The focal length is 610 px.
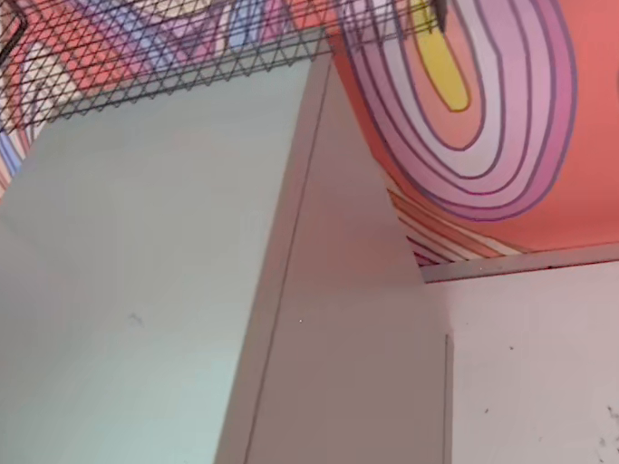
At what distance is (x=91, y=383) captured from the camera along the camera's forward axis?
26.4cm

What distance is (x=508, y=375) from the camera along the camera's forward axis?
1.850ft

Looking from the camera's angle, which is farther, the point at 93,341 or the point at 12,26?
the point at 12,26

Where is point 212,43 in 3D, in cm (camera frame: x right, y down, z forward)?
(-8.6, -15.8, 56.9)

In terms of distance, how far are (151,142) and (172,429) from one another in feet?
0.61

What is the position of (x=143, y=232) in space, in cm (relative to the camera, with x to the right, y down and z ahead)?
(-8.3, 0.1, 31.7)

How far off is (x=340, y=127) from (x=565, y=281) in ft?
1.13

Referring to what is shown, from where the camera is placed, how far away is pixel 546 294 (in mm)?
603

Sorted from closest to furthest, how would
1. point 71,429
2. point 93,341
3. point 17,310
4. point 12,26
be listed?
1. point 71,429
2. point 93,341
3. point 17,310
4. point 12,26

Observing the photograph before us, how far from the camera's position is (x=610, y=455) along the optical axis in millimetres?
482

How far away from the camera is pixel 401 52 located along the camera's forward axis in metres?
0.54

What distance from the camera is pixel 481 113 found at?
55.9cm

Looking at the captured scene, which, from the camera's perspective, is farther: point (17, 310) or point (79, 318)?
point (17, 310)

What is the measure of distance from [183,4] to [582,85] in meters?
0.35

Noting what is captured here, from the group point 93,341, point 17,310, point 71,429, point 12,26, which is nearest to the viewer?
point 71,429

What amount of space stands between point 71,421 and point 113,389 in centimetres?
2.1

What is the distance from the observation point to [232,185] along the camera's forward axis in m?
0.31

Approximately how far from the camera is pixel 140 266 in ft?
0.98

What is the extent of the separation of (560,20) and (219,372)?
1.312 ft

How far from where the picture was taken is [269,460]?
24.5 centimetres

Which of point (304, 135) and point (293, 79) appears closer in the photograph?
point (304, 135)

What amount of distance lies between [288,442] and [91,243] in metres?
0.15

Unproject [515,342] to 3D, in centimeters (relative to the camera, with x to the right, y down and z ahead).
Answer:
(20.3, 10.3, 58.3)
